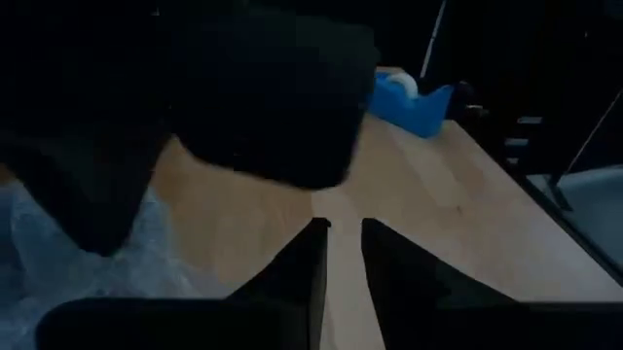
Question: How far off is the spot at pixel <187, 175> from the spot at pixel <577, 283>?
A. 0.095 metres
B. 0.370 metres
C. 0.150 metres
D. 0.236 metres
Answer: B.

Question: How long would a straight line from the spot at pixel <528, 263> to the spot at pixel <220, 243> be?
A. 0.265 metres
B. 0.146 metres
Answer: A.

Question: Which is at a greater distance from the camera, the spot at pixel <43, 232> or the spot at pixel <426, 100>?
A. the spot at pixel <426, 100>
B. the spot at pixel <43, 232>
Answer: A.

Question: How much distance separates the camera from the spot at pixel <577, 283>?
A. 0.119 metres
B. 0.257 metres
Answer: B.

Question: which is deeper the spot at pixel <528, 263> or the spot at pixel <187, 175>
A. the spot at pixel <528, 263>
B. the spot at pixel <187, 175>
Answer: B.

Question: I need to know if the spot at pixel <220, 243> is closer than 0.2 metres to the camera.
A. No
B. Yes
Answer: A.

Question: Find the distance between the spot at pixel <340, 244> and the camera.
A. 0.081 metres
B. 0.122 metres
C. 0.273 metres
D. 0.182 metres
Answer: C.

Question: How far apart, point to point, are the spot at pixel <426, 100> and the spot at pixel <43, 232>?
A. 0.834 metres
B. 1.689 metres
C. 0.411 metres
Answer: C.

